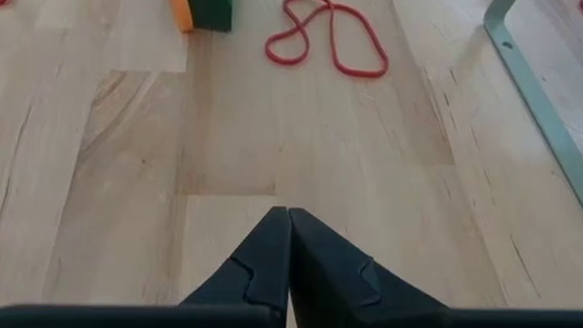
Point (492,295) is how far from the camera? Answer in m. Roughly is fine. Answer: ~0.18 m.
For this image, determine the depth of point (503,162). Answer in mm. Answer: ~222 mm.
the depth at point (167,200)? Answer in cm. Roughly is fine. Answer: ~18 cm.
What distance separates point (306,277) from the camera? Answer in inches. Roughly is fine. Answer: ~3 in.
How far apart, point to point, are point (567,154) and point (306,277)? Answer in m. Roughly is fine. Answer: ~0.21 m.
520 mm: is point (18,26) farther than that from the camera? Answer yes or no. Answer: No.
